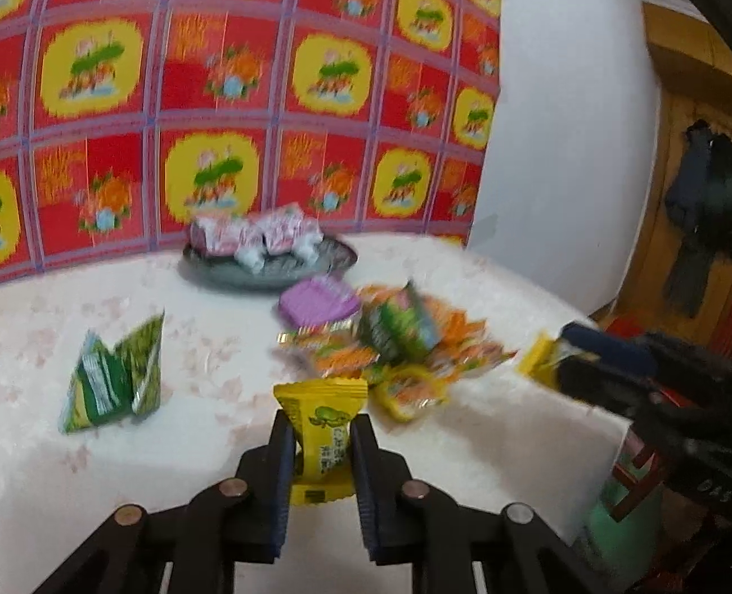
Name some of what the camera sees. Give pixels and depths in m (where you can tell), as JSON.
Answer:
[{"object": "yellow snack packet", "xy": [322, 432], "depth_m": 0.103}, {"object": "purple packet", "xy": [316, 300], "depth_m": 0.241}, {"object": "dark plate", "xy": [327, 267]}]

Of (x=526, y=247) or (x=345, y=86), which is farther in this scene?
(x=526, y=247)

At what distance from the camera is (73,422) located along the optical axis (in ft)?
0.367

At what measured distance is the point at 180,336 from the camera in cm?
20.5

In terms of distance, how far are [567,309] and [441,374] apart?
0.240 meters

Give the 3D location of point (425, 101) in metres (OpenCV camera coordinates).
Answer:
(0.103, -0.309, 0.478)

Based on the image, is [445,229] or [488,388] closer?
[488,388]

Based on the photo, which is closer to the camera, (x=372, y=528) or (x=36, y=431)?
(x=372, y=528)

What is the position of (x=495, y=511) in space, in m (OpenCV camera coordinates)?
(0.064, 0.095, 0.128)

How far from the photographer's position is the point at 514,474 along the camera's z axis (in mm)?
150

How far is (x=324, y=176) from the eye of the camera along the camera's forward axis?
44.5cm

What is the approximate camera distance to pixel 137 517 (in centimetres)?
5.2

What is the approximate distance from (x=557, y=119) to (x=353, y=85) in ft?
2.130

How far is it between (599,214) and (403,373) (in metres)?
1.490

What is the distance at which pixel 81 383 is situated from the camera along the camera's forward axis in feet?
0.389

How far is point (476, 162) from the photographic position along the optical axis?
603mm

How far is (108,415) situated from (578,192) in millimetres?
1276

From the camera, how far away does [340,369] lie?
0.176 meters
